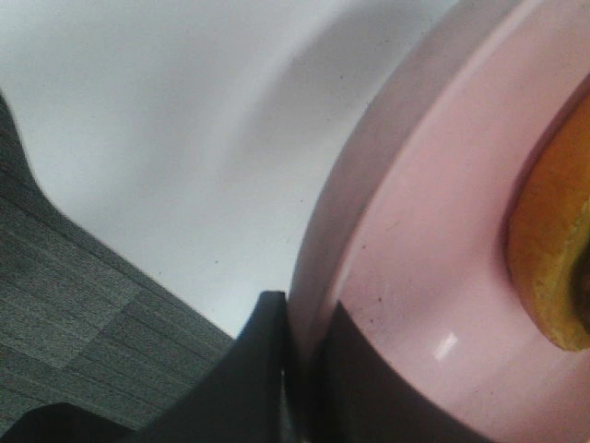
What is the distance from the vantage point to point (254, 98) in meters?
0.211

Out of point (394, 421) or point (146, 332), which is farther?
point (146, 332)

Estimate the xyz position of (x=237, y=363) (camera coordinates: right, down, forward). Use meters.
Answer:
(-0.010, 0.028, 0.081)

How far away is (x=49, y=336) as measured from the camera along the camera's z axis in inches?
39.99

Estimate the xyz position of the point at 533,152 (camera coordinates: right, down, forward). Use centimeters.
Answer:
(6.5, -1.4, 12.8)

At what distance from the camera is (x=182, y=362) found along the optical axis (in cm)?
121.1

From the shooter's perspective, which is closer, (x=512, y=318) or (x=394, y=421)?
(x=394, y=421)

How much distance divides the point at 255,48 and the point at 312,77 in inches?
1.28

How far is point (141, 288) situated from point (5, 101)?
3.170ft

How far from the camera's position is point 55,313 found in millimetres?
1002

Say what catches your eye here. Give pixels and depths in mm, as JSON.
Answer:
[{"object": "burger", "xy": [548, 259], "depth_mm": 127}, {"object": "pink plate", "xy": [369, 166], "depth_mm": 81}]

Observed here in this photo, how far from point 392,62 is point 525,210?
13.4cm

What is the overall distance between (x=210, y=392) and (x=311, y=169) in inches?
6.98

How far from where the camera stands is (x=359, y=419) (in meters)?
0.064

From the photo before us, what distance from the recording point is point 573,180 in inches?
4.82

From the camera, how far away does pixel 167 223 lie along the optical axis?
0.213m

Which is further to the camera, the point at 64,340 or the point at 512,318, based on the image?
the point at 64,340

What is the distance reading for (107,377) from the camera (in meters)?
1.125
